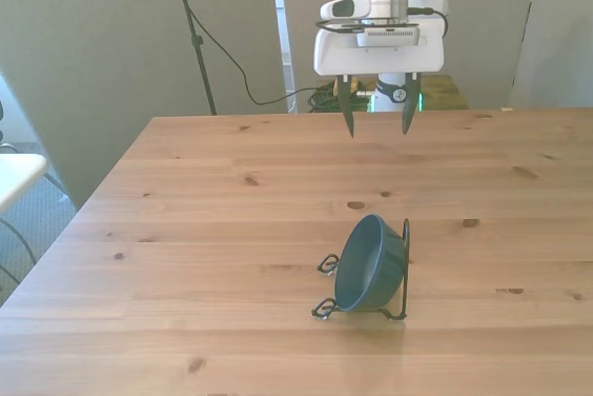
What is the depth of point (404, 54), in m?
0.624
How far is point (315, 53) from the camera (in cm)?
60.7
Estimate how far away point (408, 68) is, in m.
0.631
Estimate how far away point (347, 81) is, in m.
0.632
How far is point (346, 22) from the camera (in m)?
0.594
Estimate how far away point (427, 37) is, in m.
0.622
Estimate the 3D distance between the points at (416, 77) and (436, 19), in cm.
9.1
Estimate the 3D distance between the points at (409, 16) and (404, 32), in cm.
3.0
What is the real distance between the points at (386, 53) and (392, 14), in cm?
5.9
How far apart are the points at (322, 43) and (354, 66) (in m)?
0.060
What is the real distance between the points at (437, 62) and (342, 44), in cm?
14.9
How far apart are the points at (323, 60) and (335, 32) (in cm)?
4.5
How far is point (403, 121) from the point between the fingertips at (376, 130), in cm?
4.4
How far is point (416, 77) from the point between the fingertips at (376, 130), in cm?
10.3
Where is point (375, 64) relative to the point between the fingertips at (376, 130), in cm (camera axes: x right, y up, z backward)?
-0.6, 9.7, 4.5
